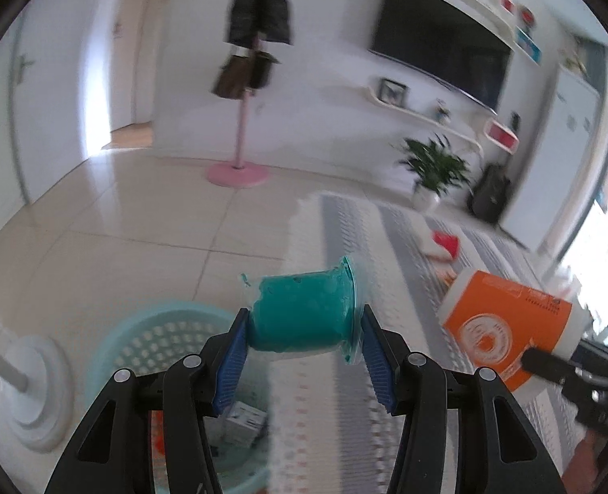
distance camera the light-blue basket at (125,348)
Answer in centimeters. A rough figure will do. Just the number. 25
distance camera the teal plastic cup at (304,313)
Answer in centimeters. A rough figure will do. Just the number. 10
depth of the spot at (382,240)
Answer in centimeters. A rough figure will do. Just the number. 40
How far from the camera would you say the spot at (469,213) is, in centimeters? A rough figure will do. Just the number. 177
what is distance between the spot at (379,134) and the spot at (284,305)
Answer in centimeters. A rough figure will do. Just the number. 165
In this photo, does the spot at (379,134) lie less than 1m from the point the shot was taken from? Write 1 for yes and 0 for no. 0
